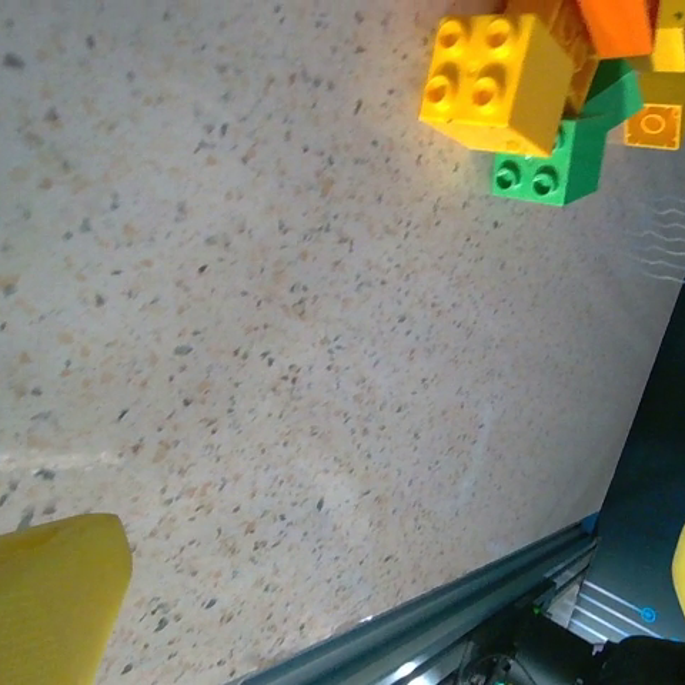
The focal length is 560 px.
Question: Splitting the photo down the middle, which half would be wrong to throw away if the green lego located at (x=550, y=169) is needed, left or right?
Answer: Right.

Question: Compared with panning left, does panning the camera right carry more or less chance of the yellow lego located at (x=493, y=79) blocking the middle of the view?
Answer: More.

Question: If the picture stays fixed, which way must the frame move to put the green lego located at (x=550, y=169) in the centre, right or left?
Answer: Right.

